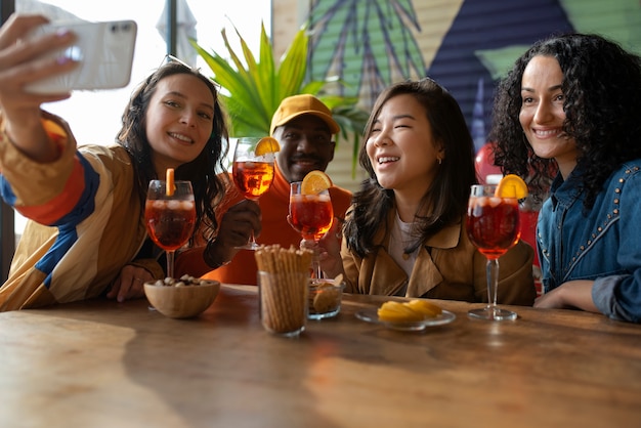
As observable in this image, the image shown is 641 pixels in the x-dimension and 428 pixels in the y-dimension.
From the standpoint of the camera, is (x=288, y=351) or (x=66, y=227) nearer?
(x=288, y=351)

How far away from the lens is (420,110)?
2.17m

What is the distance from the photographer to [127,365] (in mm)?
969

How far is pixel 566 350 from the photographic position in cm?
109

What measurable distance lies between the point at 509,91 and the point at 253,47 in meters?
2.64

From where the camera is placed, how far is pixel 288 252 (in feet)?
3.88

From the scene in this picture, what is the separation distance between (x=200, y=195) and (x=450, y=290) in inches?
40.5

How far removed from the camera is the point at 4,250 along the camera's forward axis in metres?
2.72

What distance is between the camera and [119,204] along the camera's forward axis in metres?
1.74

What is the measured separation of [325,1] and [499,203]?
4284mm

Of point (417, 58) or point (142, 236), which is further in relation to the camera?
point (417, 58)

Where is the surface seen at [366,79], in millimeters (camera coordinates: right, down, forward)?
(408, -1206, 5066)

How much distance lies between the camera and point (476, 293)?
196cm

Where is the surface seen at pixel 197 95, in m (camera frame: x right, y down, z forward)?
(-0.45, -0.43, 2.05)

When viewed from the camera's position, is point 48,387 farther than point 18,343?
No

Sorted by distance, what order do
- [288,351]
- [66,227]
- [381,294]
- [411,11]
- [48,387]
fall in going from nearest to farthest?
1. [48,387]
2. [288,351]
3. [66,227]
4. [381,294]
5. [411,11]

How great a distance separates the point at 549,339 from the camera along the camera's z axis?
1.18 meters

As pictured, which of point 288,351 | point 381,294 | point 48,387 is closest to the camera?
point 48,387

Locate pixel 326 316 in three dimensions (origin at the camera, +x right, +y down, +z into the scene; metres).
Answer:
(0.01, 0.25, 1.39)

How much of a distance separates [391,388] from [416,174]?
4.53ft

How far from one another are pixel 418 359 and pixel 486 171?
3.08 metres

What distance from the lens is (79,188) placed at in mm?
1520

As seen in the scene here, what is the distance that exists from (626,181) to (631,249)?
9.6 inches
